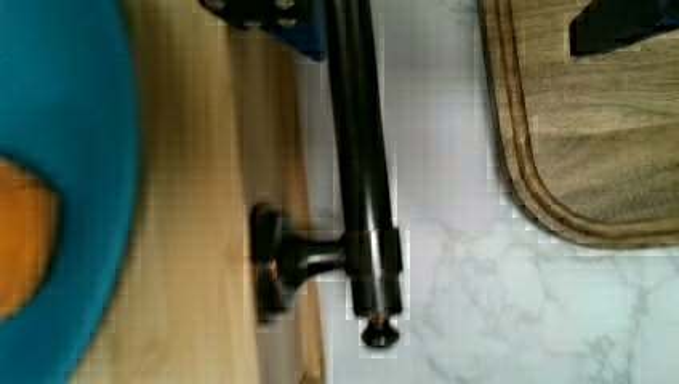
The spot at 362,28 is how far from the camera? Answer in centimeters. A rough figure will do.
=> I'd say 21 cm.
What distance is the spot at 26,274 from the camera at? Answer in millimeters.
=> That's 151 mm.
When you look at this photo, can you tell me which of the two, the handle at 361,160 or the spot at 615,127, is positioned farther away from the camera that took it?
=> Farther: the spot at 615,127
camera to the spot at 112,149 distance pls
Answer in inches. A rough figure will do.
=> The spot at 112,149 sits about 6 in away.
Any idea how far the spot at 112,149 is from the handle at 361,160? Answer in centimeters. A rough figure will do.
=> 9 cm
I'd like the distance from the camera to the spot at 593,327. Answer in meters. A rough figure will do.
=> It's about 0.28 m away.
